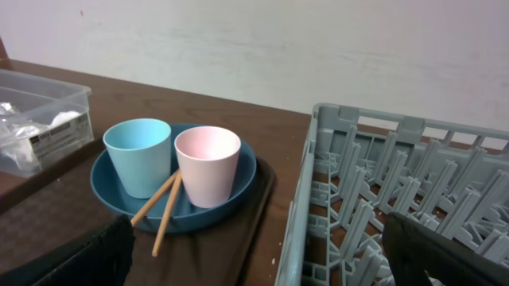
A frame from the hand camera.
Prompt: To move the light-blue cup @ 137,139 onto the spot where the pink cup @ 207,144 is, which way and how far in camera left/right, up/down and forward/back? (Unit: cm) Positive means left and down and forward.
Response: -9.2, 0.6, -0.5

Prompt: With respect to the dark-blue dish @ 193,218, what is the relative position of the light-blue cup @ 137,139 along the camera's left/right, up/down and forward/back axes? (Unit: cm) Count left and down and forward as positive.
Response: 8.8, -8.2, 6.6

